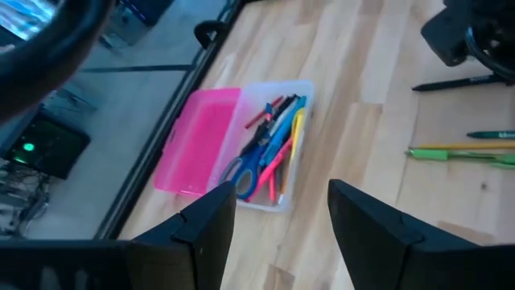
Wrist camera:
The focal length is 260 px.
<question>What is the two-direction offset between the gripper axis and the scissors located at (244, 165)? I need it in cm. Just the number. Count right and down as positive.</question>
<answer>[-3.5, 11.0]</answer>
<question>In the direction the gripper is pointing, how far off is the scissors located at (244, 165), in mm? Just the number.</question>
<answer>276</answer>
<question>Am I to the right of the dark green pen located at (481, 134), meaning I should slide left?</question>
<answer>no</answer>
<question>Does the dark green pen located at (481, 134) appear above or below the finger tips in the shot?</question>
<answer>above</answer>
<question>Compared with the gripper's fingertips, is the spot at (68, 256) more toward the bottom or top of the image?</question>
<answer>bottom</answer>
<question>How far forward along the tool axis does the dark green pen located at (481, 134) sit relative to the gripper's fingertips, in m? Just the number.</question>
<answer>0.190</answer>
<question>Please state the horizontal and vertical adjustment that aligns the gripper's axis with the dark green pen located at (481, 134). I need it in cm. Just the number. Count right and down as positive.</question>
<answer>[24.7, 3.2]</answer>
